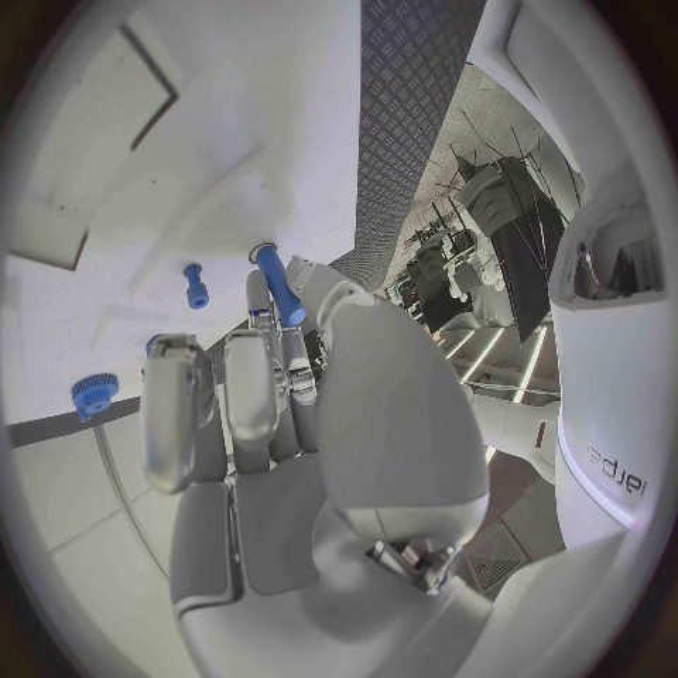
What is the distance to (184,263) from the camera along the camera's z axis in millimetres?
90

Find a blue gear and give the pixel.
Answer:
(95, 397)

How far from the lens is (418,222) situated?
6.554 ft

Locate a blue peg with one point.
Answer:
(281, 287)

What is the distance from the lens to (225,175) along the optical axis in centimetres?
6.7

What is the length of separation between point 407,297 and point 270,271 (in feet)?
10.209

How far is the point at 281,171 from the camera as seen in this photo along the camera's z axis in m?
0.086

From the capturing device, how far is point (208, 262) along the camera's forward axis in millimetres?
103

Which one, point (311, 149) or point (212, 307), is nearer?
point (311, 149)

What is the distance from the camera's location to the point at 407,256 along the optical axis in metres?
2.446

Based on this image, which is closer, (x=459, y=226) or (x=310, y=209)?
(x=310, y=209)

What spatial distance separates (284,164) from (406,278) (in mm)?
3160

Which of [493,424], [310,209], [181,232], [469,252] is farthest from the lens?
[469,252]

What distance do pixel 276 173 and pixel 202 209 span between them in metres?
0.041

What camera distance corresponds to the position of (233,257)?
11.7cm

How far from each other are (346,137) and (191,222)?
0.092 metres

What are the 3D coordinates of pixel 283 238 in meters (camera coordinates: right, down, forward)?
(-0.038, -0.061, 0.134)

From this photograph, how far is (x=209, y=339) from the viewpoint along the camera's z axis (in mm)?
211

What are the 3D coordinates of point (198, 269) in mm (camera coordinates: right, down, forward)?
(-84, -35, 99)
